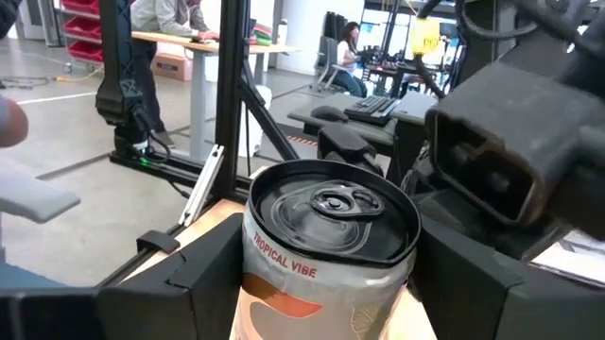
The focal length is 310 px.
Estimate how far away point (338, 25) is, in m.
4.669
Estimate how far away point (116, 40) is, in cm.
52.9
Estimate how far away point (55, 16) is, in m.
4.648
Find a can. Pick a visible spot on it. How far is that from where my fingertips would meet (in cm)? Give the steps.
Where the fingertips would meet: pixel (329, 223), depth ≈ 10.9 cm
Can: pixel (333, 220), depth ≈ 8.8 cm
Forward = object depth − fingertip depth = 8.8 − 10.9 = -2.1 cm
Right of the fingertips ≈ -0.1 cm
Down from the fingertips ≈ -0.5 cm
Straight-line distance = √(forward² + right² + down²) = √((-2.1)² + (-0.1)² + (-0.5)²) = 2.2 cm
